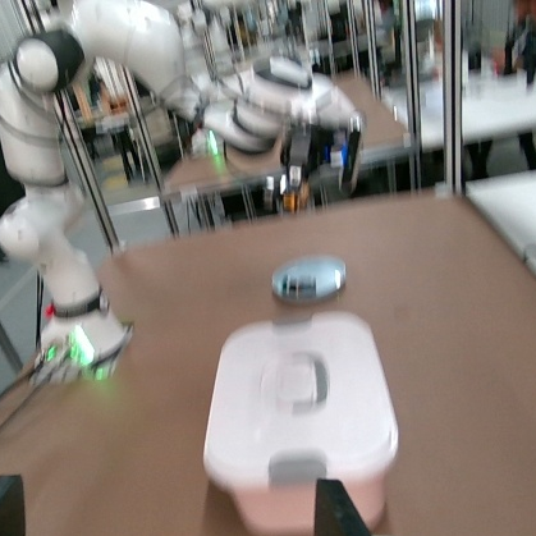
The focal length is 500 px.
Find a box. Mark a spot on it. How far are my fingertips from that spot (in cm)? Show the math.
Where the fingertips would meet: at (175, 489), depth ≈ 16.4 cm
Box: at (302, 415), depth ≈ 63.5 cm
Ahead = object depth - fingertip depth = 63.5 - 16.4 = 47.1 cm
Right of the fingertips ≈ 13.2 cm
Down from the fingertips ≈ 7.6 cm
Distance = √(ahead² + right² + down²) = √(47.1² + 13.2² + 7.6²) = 49.5 cm
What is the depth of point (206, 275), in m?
1.429
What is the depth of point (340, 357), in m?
0.712
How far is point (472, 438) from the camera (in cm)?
72.2
